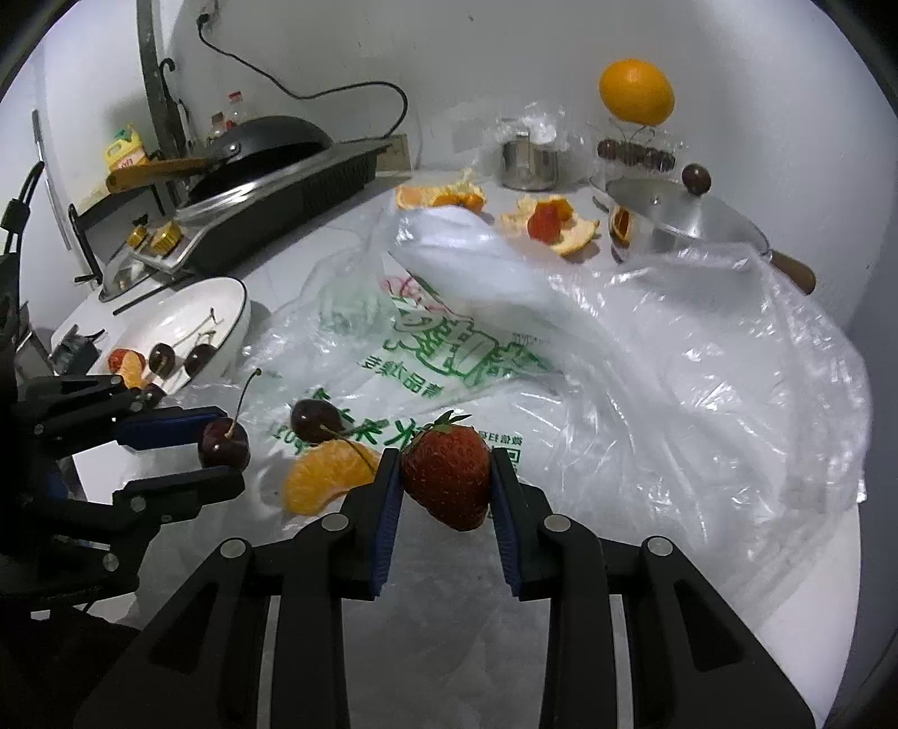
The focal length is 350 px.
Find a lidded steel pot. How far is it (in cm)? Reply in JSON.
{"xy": [681, 219], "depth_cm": 21.6}
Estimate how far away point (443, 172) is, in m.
0.562
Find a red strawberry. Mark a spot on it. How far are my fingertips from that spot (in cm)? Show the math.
Where the fingertips would meet: at (446, 462), depth ≈ 12.9 cm
Red strawberry: at (447, 481), depth ≈ 10.5 cm
Ahead = object depth - fingertip depth = 10.5 - 12.9 = -2.4 cm
Right of the fingertips ≈ 0.0 cm
Down from the fingertips ≈ 0.0 cm
Straight-line distance = √(ahead² + right² + down²) = √((-2.4)² + 0.0² + 0.0²) = 2.4 cm
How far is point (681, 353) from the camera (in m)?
0.107
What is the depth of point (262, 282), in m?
0.329
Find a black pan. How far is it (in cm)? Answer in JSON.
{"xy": [263, 146], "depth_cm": 41.4}
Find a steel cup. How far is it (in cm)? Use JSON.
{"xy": [527, 160], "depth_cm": 40.6}
